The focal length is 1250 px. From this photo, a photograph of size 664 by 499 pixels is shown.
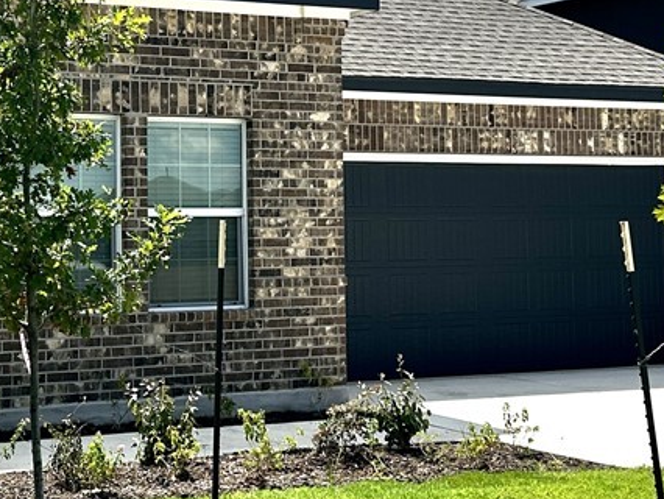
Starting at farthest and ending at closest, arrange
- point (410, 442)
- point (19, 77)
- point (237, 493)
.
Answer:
point (410, 442) > point (237, 493) > point (19, 77)

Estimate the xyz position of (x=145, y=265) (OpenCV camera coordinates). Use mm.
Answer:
(-940, 82, 6282)

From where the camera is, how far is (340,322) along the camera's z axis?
37.5ft

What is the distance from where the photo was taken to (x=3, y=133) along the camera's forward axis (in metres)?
5.70

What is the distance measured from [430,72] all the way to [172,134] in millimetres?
3866

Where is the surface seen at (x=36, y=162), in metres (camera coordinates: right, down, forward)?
(-1.40, -0.41, 5.84)

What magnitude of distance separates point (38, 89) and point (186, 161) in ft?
16.1

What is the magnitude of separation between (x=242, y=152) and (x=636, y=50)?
7.44 m

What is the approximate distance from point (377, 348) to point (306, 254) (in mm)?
2542

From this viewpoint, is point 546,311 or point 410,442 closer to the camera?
point 410,442

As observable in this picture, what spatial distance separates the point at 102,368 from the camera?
33.5 ft

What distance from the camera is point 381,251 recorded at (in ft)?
43.9

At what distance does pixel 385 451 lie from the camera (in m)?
9.11

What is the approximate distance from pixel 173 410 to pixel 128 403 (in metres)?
0.38

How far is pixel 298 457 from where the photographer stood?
29.2ft

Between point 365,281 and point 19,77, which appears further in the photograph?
point 365,281

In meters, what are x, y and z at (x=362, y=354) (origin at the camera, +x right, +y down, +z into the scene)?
(0.31, 1.10, 13.31)

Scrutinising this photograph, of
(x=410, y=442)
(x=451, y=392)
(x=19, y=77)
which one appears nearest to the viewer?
(x=19, y=77)

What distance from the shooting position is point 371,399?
9349 mm

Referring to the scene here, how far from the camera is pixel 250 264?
10865 mm

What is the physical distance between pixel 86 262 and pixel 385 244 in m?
7.54

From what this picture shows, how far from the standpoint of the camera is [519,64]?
14.5 metres

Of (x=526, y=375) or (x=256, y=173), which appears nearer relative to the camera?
(x=256, y=173)
